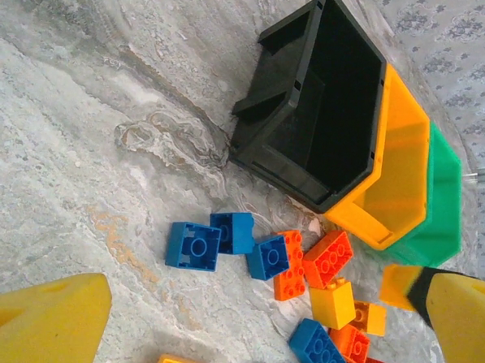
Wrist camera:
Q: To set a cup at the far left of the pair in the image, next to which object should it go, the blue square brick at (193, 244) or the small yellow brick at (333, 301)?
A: the blue square brick
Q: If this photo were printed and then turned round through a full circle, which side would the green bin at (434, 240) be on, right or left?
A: right
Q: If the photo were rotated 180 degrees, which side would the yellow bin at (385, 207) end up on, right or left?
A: left
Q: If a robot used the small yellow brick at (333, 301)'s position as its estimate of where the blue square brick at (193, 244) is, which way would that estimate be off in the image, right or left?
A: right
